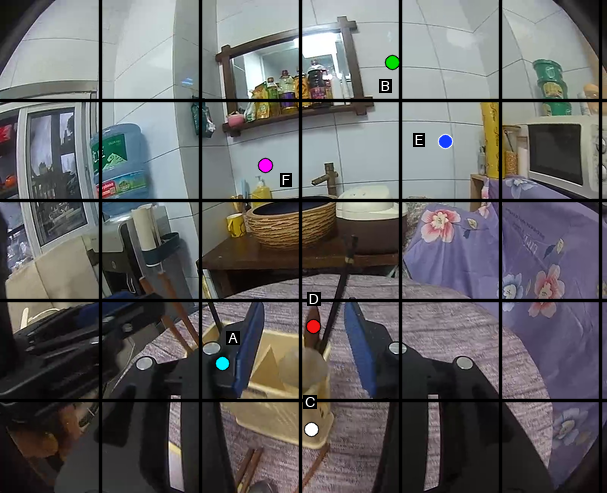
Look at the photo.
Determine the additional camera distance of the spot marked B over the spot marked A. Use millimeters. 750mm
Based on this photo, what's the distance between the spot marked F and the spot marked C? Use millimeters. 1175mm
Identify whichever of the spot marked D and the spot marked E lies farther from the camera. The spot marked E
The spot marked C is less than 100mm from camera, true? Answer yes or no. No
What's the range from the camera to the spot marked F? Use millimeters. 1170mm
